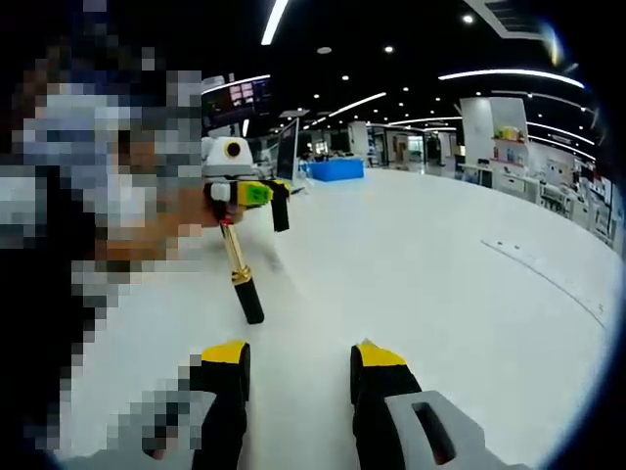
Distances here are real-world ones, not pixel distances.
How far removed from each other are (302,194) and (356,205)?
24.6cm

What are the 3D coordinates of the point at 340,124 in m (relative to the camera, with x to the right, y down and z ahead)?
(1.050, -3.532, 5.153)

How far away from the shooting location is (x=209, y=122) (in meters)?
1.311

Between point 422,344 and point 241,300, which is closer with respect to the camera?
point 422,344

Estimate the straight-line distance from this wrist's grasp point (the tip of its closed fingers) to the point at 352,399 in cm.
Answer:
5.0

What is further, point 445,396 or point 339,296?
point 339,296

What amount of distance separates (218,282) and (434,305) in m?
0.236

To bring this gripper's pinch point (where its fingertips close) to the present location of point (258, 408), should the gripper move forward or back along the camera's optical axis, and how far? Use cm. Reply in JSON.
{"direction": "back", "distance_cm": 3.3}

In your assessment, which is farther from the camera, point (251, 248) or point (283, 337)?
point (251, 248)

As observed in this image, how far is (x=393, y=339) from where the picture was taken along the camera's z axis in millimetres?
132

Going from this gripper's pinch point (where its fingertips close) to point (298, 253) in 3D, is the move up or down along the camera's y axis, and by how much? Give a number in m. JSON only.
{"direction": "up", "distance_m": 0.047}

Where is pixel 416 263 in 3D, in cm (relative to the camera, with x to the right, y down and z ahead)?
(13.2, 2.0, 21.8)

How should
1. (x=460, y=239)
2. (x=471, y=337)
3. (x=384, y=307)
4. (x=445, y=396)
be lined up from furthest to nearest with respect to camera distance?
(x=460, y=239)
(x=384, y=307)
(x=471, y=337)
(x=445, y=396)

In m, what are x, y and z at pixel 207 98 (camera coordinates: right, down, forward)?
(-0.757, -1.164, 1.174)

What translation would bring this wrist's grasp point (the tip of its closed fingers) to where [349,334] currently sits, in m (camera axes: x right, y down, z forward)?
(0.023, 0.011, 0.018)

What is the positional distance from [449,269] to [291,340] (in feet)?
0.618

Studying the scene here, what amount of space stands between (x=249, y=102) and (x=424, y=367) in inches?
69.12

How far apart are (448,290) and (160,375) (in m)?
0.270

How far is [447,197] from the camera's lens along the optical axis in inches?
19.50

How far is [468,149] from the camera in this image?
3367 mm

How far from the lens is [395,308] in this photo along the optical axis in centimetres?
16.0

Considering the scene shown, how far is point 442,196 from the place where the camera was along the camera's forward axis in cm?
50.5

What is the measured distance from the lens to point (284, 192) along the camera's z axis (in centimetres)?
22.3

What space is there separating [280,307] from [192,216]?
209mm

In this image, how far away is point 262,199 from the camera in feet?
0.710

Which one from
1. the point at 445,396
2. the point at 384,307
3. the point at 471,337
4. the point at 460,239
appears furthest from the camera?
the point at 460,239

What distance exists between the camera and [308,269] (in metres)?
0.240
